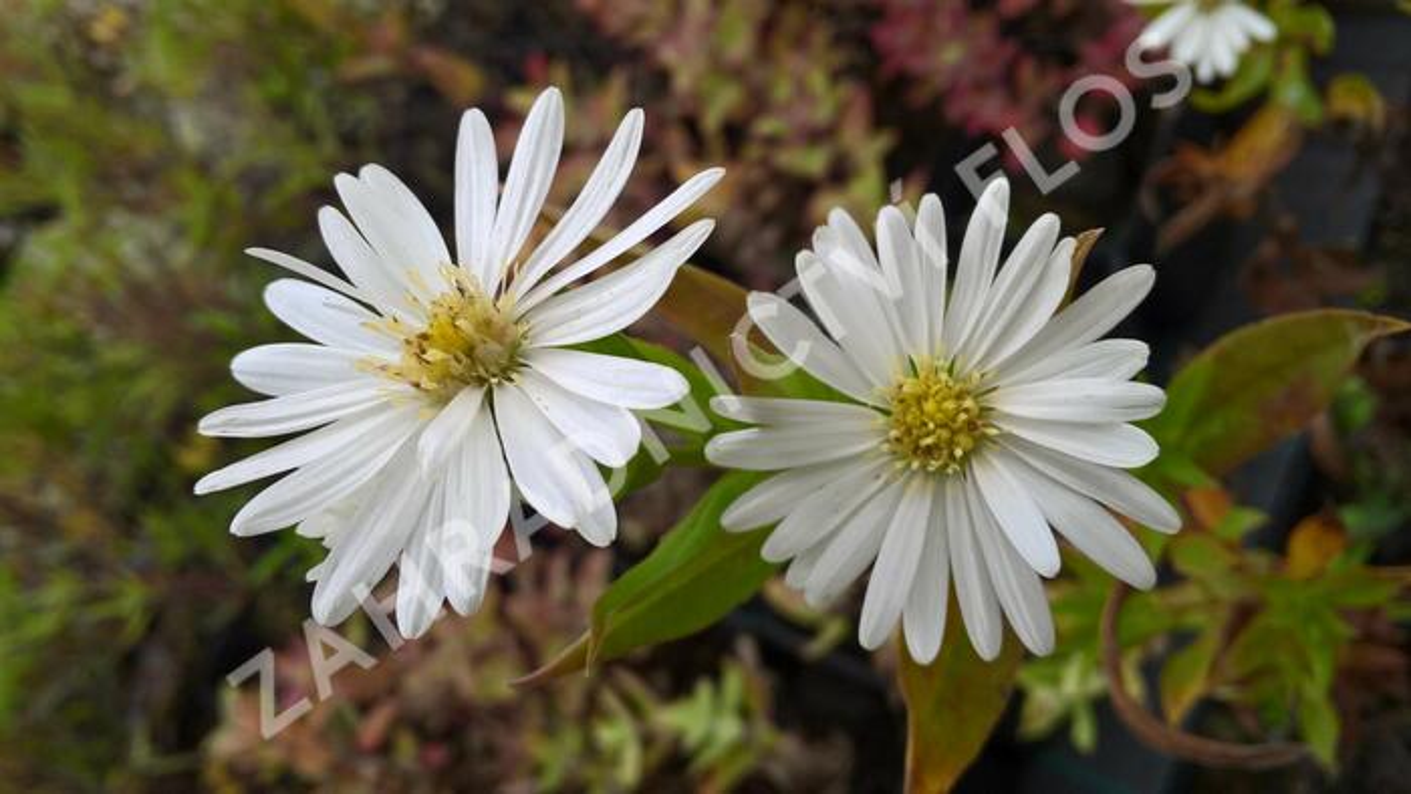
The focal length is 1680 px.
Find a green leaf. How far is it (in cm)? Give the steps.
Location: (672, 585)
Edges: (523, 684), (760, 478)
Apparent size = √((760 - 523)² + (684 - 478)²) = 314 px
Actual size ≈ 2.1 cm
Depth = focal length · actual size / apparent size = 1680 · 2.1 / 314 = 11.2 cm
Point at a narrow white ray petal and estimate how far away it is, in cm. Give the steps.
Location: (617, 240)
Edges: (519, 305), (724, 172)
Apparent size = √((724 - 519)² + (305 - 172)²) = 244 px
Actual size ≈ 1.5 cm
Depth = focal length · actual size / apparent size = 1680 · 1.5 / 244 = 10.3 cm
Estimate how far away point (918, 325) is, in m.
0.11
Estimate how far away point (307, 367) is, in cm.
11.3
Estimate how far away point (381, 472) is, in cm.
10.9
